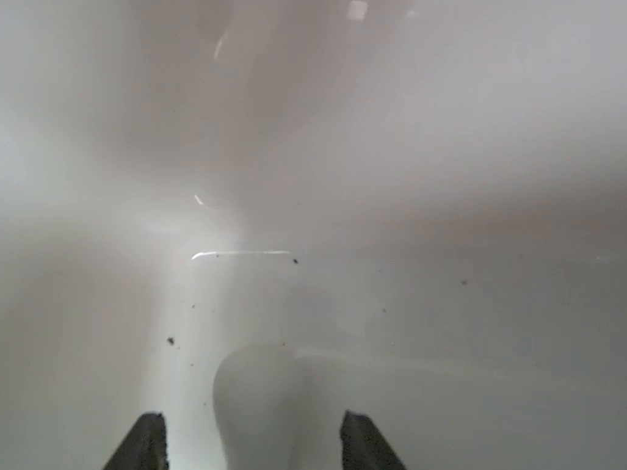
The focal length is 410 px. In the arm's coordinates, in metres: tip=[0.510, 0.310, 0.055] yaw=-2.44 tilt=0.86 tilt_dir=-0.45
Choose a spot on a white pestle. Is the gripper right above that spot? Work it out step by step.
White pestle: pixel (259, 458)
Going straight down, the gripper lands at: (293, 416)
Gap right in the image ≈ -0.012 m
Gap up in the image ≈ -0.011 m
Image right, in the arm's axes = (cos(yaw), sin(yaw)) = (cos(-2.44), sin(-2.44)) = (-0.764, -0.645)
Image up, in the arm's axes = (-sin(yaw), cos(yaw)) = (0.645, -0.764)
Move = gap right * image right + gap up * image up = -0.012 * (-0.764, -0.645) + (-0.011) * (0.645, -0.764) = (0.002, 0.016) m
Target = tip + move = (0.510, 0.310) + (0.002, 0.016) = (0.512, 0.326) m
Distance to move = sqrt(0.002^2 + 0.016^2) = 0.016 m
Lined up (within 0.02 m)? 0.016 < 0.02, so yes
